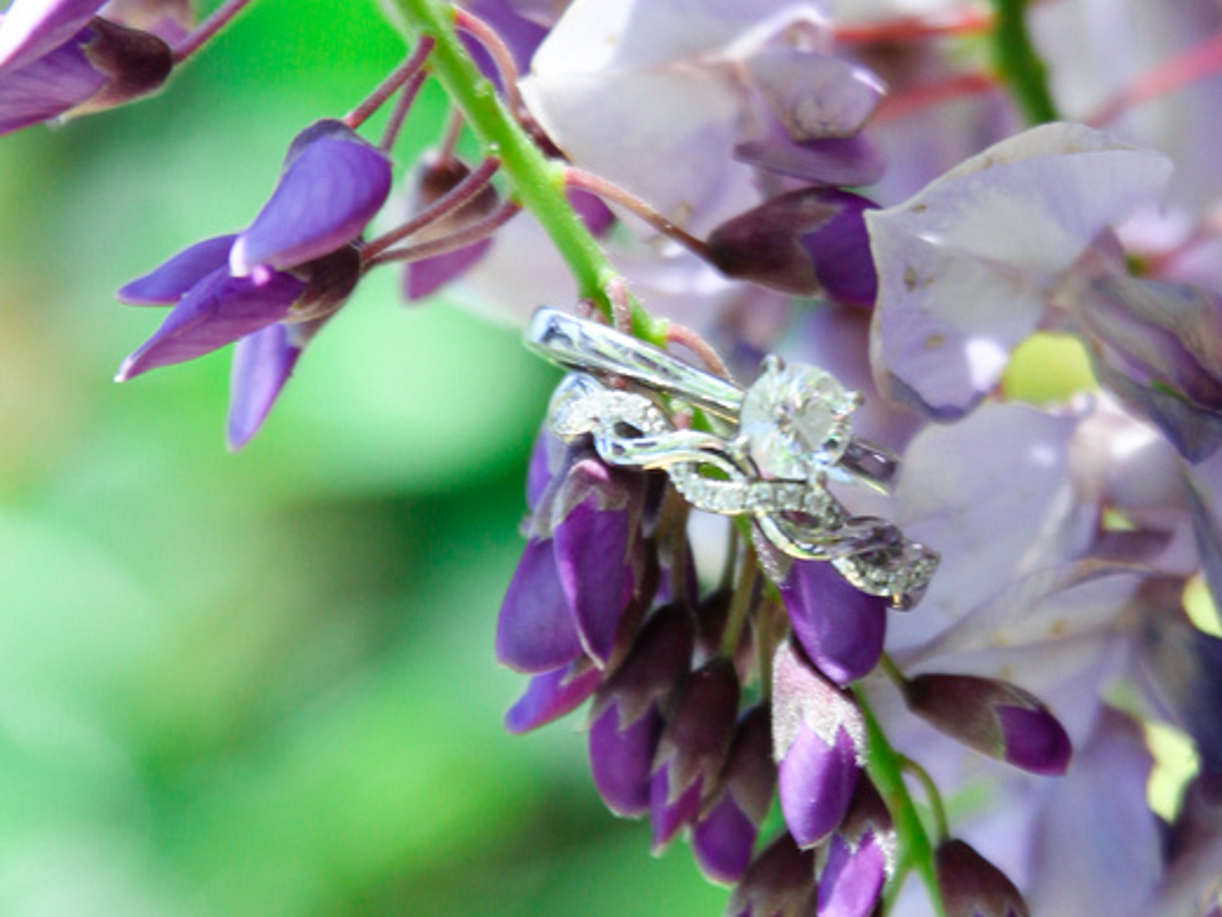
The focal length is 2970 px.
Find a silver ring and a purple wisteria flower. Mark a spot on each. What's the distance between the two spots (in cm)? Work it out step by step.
Silver ring: at (744, 456), depth ≈ 14.8 cm
Purple wisteria flower: at (268, 273), depth ≈ 14.6 cm
Offset in the image plane ≈ 2.5 cm
Depth offset = 14.8 - 14.6 = 0.2 cm
Straight-line distance = √(offset in the image plane² + depth offset²) = √(2.5² + 0.2²) = 2.5 cm
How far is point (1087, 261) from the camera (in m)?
0.165
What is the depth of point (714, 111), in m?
0.166
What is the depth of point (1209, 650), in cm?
16.6
